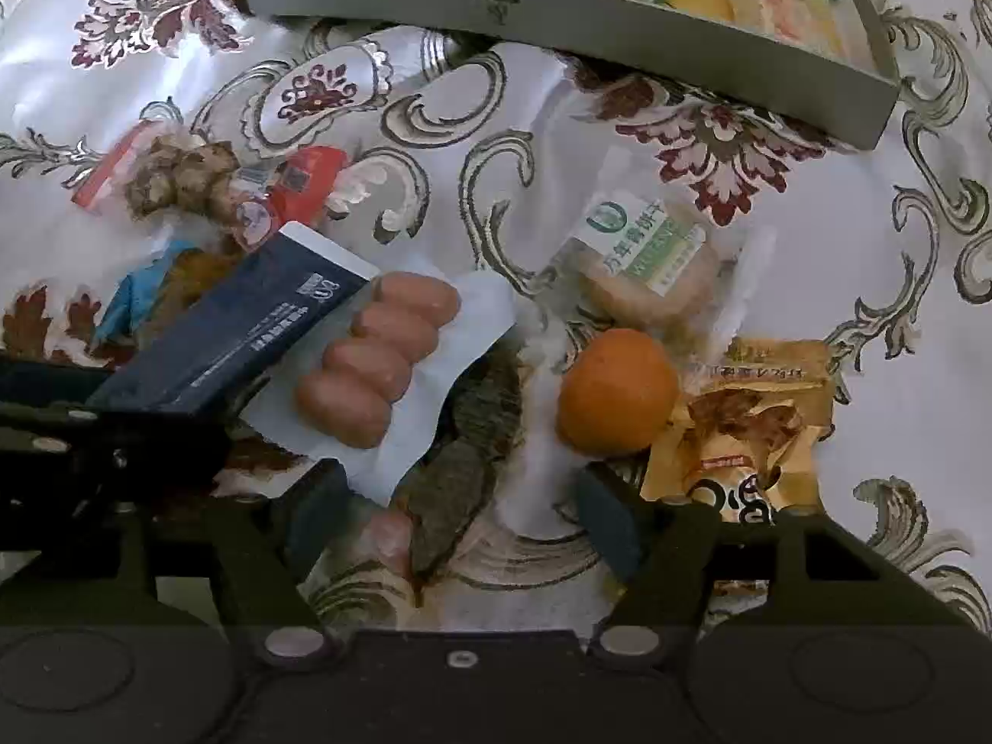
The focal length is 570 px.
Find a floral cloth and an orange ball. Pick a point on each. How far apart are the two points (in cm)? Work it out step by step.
Floral cloth: at (102, 14), depth ≈ 26.7 cm
Orange ball: at (619, 390), depth ≈ 15.1 cm
Gap across the image ≈ 35.2 cm
Depth gap = 26.7 - 15.1 = 11.6 cm
Total distance = √(gap across the image² + depth gap²) = √(35.2² + 11.6²) = 37.1 cm
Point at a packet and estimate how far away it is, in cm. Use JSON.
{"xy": [734, 448], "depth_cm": 14.8}
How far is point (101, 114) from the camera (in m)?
0.255
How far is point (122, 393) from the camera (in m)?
0.147
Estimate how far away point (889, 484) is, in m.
0.132
